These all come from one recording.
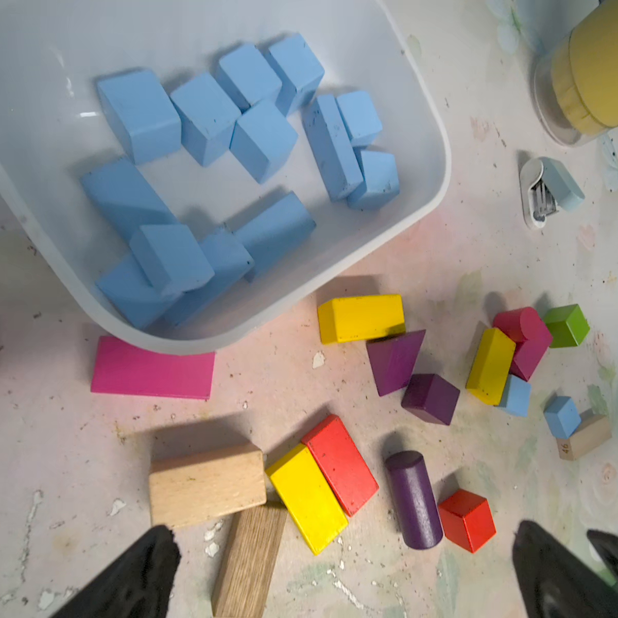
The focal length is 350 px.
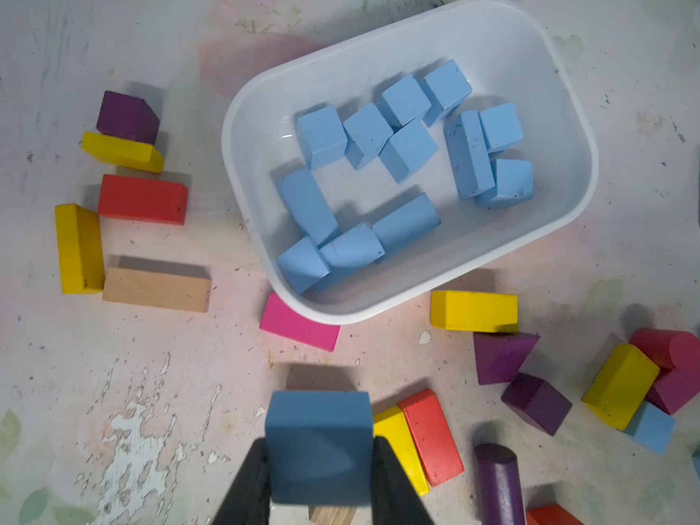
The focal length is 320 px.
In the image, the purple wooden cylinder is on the right.
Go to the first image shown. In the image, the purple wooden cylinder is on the right.
